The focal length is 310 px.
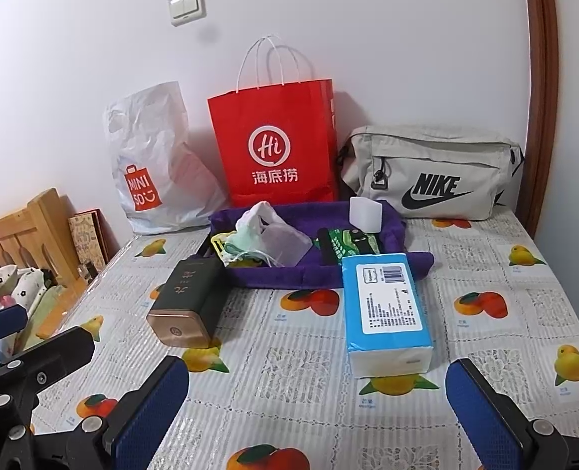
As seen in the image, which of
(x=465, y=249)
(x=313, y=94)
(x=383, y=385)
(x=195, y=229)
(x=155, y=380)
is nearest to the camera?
(x=155, y=380)

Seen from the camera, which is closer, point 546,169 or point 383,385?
point 383,385

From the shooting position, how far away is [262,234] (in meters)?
0.527

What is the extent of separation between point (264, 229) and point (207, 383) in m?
0.288

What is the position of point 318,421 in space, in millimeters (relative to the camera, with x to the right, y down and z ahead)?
(26, 188, 271)

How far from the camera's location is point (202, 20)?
1.895 ft

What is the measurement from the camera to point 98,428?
0.197ft

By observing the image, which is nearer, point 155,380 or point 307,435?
point 155,380

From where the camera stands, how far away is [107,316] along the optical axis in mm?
463

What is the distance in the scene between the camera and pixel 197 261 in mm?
448

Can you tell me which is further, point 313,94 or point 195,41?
point 195,41

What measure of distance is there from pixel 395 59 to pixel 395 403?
64.2 cm

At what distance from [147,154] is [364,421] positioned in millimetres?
584

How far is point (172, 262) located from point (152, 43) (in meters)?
0.558

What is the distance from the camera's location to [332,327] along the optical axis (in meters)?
0.384

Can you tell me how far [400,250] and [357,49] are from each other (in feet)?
1.451

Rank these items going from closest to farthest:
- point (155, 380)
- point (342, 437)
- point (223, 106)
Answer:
point (155, 380) → point (342, 437) → point (223, 106)

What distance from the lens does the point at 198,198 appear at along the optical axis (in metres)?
0.639

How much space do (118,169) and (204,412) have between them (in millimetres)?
546

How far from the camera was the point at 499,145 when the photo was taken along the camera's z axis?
50.0cm

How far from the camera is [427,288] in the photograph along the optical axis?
0.411 m

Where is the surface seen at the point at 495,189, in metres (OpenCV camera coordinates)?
(0.407, -0.104, 0.516)

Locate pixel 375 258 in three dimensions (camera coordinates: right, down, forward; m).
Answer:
(0.113, 0.029, 0.395)
